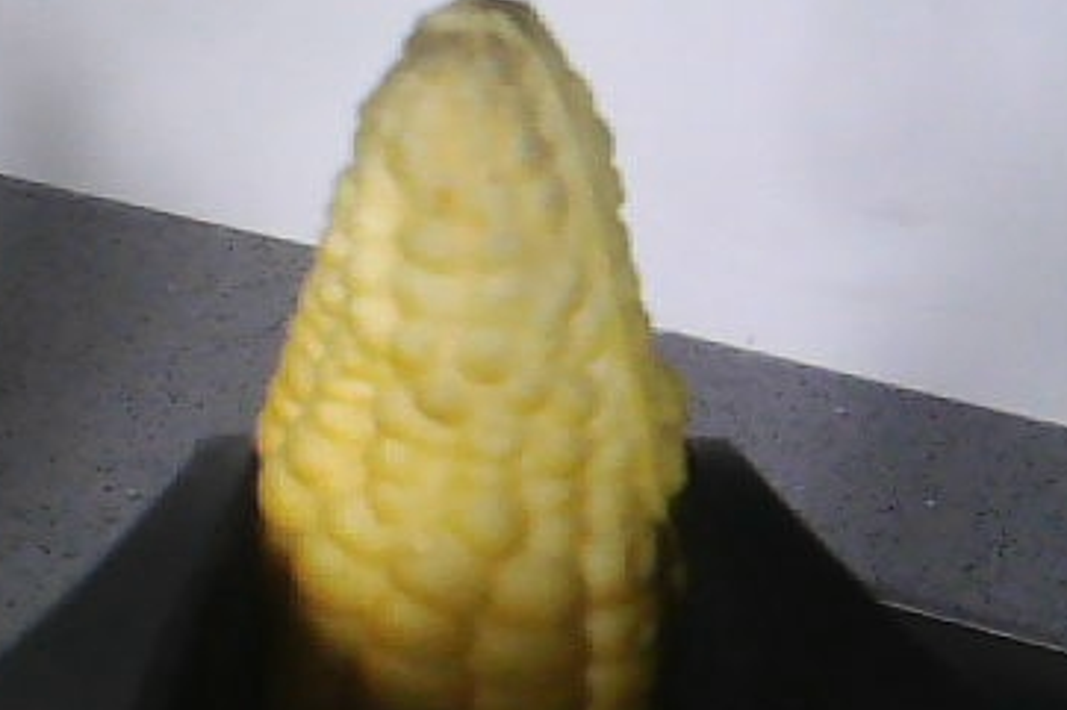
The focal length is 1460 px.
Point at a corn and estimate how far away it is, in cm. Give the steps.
Pixel: (470, 431)
Endpoints: (263, 461), (681, 466)
Apparent span = sqrt((681 - 263)^2 + (466 - 461)^2) = 418 px
Physical span: about 2.9 cm
Distance = focal length * physical span / apparent span = 1460 * 2.9 / 418 = 10.1 cm
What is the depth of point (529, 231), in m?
0.09
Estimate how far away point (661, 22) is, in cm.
52.5
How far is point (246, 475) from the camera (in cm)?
10.6
